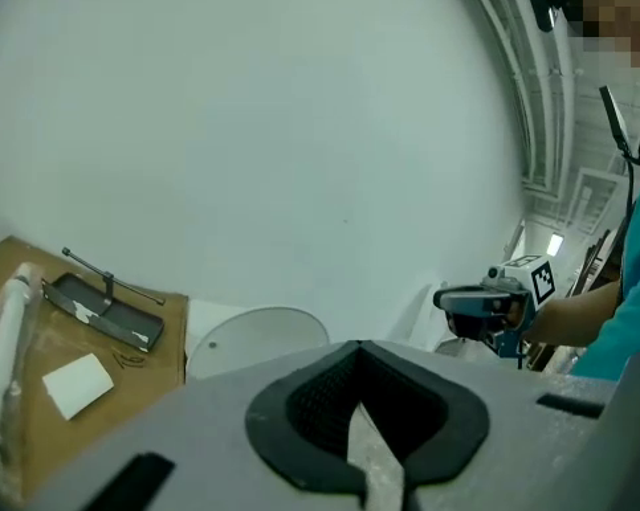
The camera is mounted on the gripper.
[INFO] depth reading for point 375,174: 66.7 centimeters
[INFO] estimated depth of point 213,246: 53.6 centimeters
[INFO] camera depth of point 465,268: 138.3 centimeters
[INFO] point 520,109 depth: 91.8 centimeters
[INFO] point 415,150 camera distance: 69.9 centimeters
